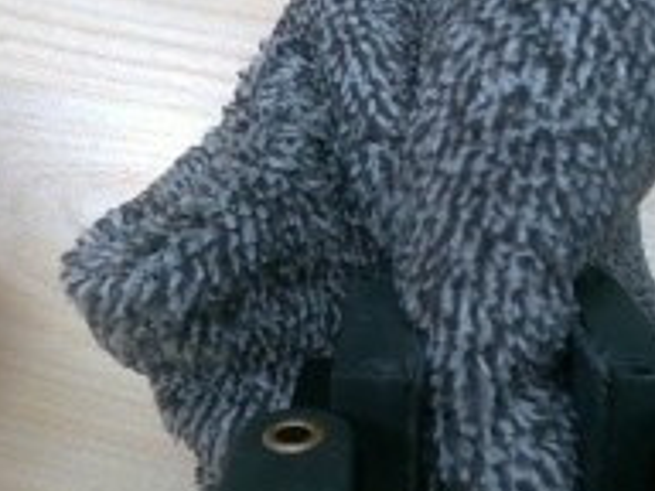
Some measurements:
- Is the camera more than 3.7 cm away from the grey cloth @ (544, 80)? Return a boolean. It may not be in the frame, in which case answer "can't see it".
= true
